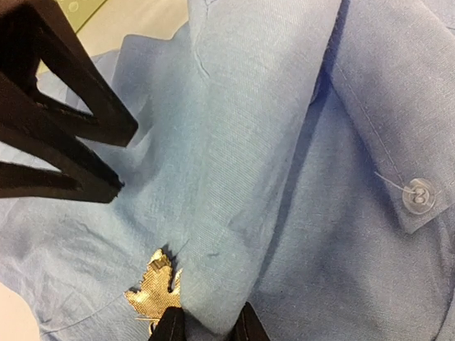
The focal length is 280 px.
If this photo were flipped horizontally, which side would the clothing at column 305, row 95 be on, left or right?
left

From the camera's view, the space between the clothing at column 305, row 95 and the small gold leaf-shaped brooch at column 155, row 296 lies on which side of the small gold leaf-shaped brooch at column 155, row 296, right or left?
right

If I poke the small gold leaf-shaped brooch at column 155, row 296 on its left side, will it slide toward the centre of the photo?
yes

